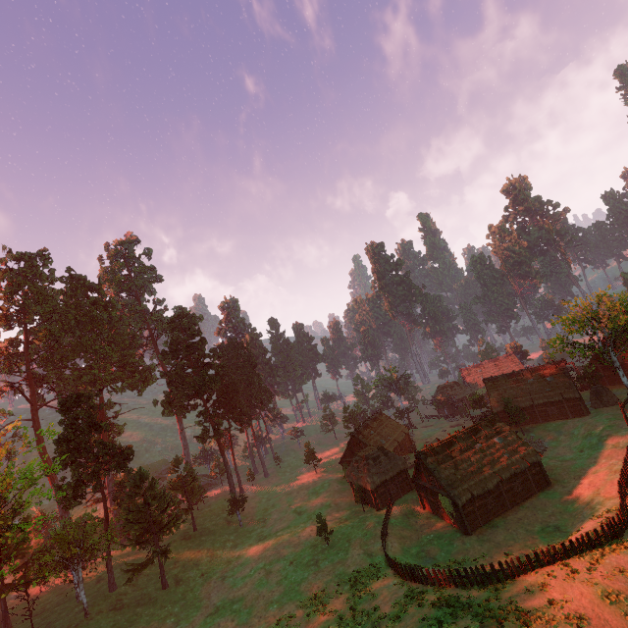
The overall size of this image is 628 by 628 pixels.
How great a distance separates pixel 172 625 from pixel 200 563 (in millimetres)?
8697

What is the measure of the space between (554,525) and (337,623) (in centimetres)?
2177

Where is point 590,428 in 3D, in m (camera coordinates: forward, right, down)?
(42.16, 37.08, 15.35)

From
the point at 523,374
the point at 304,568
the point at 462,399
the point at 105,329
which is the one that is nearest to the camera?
the point at 304,568

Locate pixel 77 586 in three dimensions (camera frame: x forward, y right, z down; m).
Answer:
(37.53, -28.32, 32.55)

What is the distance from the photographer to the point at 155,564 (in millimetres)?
42031

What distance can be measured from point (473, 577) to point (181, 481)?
4285 centimetres

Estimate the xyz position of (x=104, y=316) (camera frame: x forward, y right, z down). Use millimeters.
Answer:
(56562, -37738, 442)

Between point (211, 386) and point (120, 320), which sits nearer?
point (211, 386)

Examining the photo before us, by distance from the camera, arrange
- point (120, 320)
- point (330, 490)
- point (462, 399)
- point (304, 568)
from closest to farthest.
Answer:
point (304, 568), point (330, 490), point (120, 320), point (462, 399)

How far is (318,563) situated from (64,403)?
35049mm

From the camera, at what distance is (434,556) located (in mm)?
31062

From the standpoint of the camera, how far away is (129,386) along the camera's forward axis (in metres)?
60.4

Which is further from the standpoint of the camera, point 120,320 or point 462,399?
point 462,399

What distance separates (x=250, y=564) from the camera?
38.2 m

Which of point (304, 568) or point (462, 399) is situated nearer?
point (304, 568)

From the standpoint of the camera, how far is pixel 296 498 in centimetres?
5203

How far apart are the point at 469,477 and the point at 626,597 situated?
1666 cm

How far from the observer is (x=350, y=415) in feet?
232

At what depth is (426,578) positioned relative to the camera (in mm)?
26391

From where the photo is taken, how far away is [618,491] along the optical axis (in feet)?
85.5

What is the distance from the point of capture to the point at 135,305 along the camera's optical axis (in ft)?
245

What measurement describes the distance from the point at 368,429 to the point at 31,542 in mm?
62076
